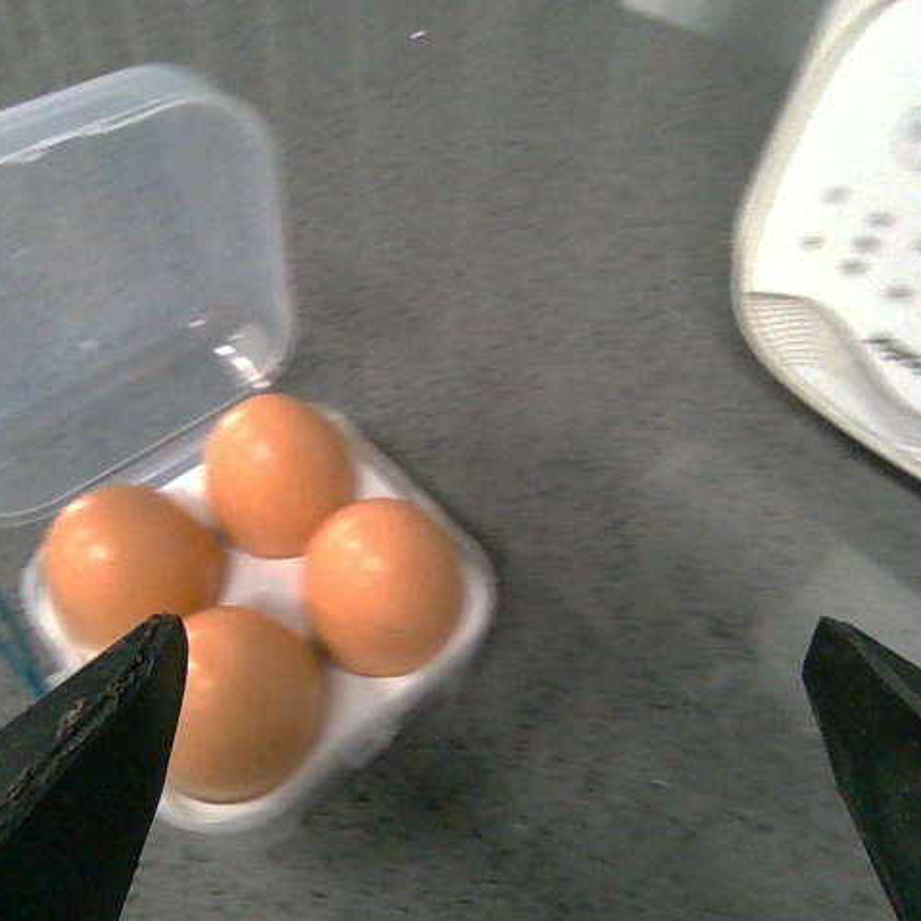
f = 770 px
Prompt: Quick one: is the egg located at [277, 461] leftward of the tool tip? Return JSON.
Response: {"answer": true}

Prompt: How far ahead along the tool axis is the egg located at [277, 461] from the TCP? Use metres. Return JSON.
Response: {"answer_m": 0.105}

